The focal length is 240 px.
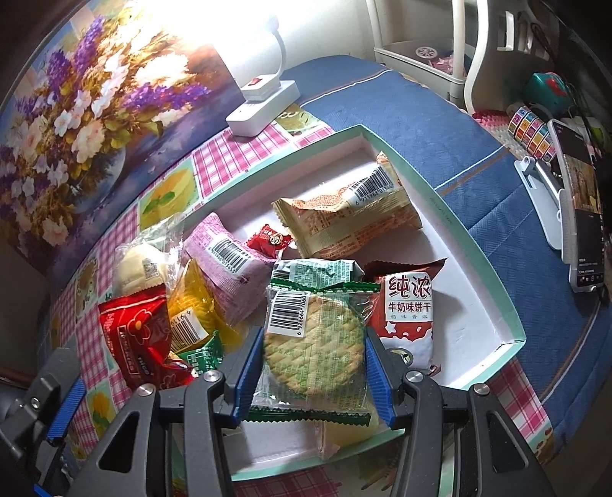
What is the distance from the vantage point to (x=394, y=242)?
0.176 m

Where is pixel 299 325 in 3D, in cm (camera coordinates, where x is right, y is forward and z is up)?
(-0.5, 11.3, -2.8)

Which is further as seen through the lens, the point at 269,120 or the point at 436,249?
the point at 269,120

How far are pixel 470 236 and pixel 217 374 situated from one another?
168 mm

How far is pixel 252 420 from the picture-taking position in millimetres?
102

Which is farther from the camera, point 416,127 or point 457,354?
point 416,127

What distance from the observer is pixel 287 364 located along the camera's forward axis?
10.7 centimetres

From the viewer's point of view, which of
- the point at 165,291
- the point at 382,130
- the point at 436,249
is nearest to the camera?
the point at 165,291

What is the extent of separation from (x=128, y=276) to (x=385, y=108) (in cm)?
34.2

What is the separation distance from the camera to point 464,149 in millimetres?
192

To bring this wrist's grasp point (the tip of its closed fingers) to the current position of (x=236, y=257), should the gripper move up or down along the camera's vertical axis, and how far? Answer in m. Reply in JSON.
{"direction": "up", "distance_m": 0.045}

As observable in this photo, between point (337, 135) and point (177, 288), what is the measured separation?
19.5 cm

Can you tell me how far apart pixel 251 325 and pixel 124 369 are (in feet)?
0.343

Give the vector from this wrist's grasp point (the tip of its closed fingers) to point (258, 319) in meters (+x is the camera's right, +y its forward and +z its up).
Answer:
(-0.042, 0.050, -0.003)

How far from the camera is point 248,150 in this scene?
263 millimetres

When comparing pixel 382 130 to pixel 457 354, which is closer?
pixel 457 354

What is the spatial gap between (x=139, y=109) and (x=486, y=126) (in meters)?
0.493

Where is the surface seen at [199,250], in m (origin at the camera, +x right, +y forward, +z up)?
(-0.090, 0.176, 0.015)

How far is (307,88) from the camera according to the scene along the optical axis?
0.966 ft

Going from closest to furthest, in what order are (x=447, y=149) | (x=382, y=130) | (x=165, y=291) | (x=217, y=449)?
1. (x=217, y=449)
2. (x=165, y=291)
3. (x=447, y=149)
4. (x=382, y=130)

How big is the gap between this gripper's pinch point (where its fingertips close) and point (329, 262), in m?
0.044

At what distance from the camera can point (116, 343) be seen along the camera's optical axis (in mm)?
97

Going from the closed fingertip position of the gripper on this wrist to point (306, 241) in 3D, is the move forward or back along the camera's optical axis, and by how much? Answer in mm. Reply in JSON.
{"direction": "forward", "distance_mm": 35}

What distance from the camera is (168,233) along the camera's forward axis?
0.611ft

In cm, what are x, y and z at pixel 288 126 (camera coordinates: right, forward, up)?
(-2.7, 26.2, 18.4)

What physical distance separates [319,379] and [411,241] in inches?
5.02

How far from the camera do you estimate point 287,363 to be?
0.107 m
